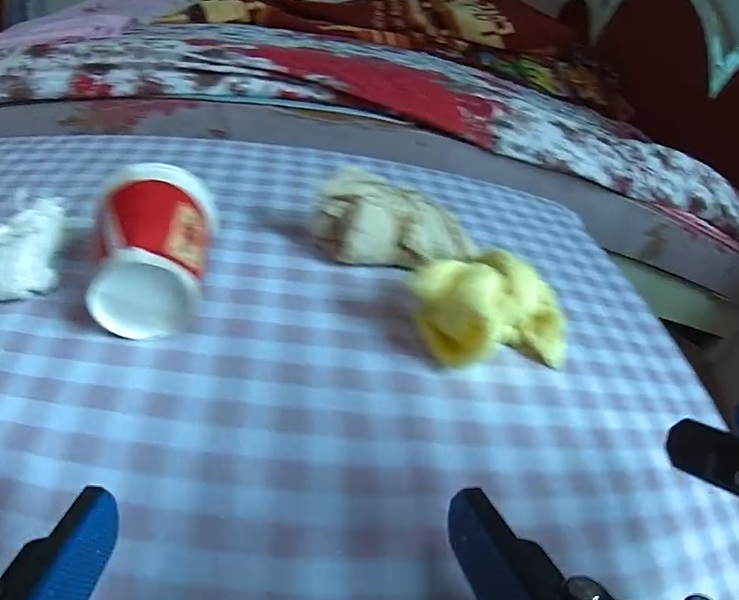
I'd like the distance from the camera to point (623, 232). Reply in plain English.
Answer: I'd say 0.677 m.
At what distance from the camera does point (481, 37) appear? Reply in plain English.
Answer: About 1.214 m.
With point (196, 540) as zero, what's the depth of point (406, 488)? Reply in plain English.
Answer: About 0.041 m.
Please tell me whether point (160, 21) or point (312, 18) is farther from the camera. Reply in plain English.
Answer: That's point (312, 18).
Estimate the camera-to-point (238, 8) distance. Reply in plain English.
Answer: Roughly 1.091 m.
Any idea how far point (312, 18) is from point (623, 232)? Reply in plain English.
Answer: Around 1.147 m.
